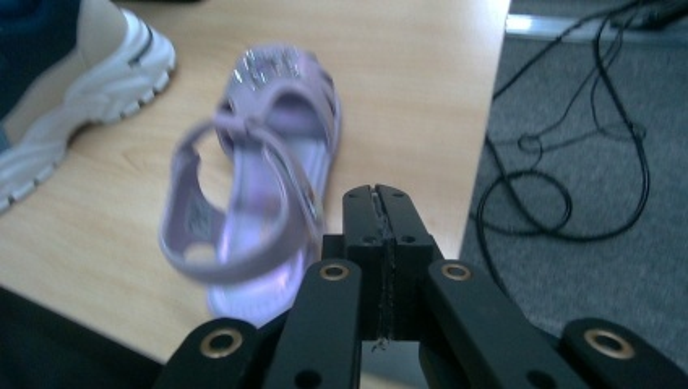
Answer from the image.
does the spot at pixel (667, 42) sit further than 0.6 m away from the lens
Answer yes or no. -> yes
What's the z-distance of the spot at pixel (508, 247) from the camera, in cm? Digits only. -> 80.2
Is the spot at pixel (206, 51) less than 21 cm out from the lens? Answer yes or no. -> no
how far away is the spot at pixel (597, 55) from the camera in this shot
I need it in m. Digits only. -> 1.036
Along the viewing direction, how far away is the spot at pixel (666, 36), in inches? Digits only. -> 40.2
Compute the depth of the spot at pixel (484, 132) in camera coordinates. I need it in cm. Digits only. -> 20.9
